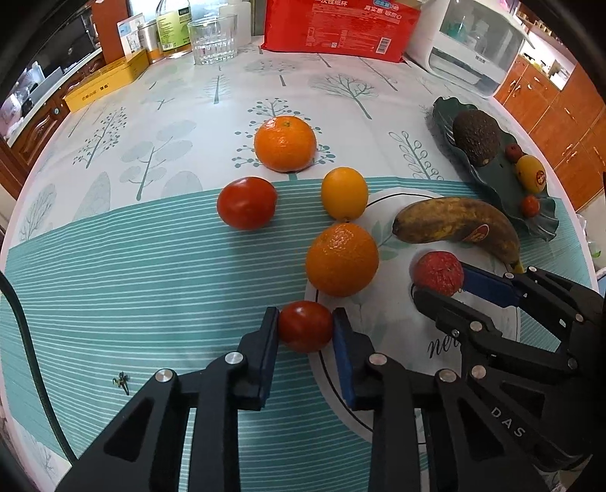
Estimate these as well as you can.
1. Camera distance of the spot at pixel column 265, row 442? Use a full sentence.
Measured from the camera, the spot at pixel column 265, row 442 is 3.9 in away.
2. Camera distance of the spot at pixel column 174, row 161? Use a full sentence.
Measured from the camera, the spot at pixel column 174, row 161 is 6.7 in away.
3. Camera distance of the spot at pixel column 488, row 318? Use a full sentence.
Measured from the camera, the spot at pixel column 488, row 318 is 3.5 in away.
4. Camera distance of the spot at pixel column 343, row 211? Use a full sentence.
Measured from the camera, the spot at pixel column 343, row 211 is 5.5 in away.
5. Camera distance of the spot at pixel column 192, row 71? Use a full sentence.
Measured from the camera, the spot at pixel column 192, row 71 is 9.9 in away.
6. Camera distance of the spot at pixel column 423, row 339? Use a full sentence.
Measured from the camera, the spot at pixel column 423, row 339 is 5.1 in away.
